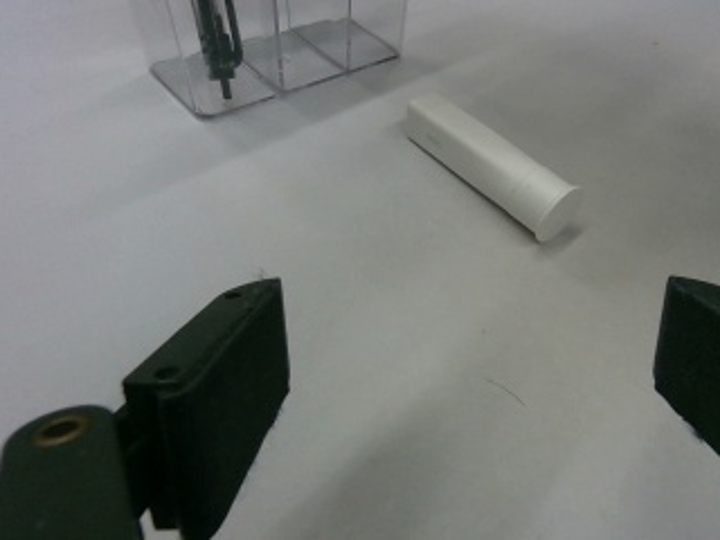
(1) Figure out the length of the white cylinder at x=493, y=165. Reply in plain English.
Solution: Around 9.4 cm, longest side.
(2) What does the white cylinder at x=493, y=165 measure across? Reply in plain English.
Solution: About 2.5 cm.
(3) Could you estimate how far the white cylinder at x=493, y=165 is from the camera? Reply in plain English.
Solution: Around 20.4 cm.
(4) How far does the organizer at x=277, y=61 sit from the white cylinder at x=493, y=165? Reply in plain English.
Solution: I'd say 11.8 cm.
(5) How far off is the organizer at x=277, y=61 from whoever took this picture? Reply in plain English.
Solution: Maybe 23.3 cm.
